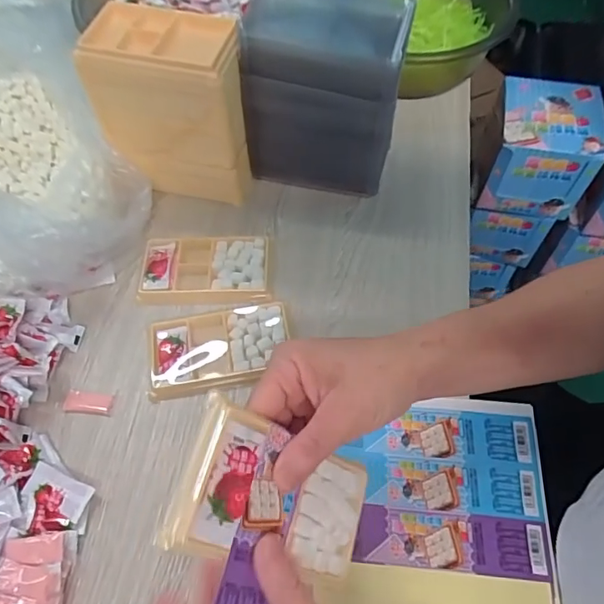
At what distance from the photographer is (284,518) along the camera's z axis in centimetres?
26.8

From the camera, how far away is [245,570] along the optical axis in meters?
0.245

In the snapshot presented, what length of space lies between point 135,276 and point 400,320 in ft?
0.890

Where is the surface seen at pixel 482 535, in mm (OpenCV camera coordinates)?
(134, 173, 369)

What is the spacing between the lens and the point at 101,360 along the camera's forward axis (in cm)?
46.5

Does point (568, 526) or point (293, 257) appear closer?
point (568, 526)

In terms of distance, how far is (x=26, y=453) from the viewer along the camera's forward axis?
397mm

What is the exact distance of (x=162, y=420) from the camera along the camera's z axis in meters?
0.430

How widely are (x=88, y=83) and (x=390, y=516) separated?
0.465 m

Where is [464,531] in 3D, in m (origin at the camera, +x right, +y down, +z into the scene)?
(0.120, 0.171, 0.369)

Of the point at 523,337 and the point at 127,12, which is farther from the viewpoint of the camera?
the point at 127,12

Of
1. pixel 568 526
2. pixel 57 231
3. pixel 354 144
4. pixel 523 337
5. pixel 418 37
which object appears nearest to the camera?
pixel 523 337

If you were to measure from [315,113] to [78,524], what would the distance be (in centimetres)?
41.1

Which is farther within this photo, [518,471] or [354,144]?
[354,144]

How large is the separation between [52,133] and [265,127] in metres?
0.276

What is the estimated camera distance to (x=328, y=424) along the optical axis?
0.271m

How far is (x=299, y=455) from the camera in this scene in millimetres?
266

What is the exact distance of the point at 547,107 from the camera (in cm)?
82.4

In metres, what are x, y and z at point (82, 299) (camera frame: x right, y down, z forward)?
(-0.221, -0.003, 0.495)

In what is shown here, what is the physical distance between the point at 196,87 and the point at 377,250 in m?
0.232

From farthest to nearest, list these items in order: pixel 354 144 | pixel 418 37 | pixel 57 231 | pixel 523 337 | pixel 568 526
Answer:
pixel 418 37 > pixel 354 144 > pixel 57 231 > pixel 568 526 > pixel 523 337

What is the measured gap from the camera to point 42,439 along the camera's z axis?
0.411 metres

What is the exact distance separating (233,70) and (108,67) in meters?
0.113
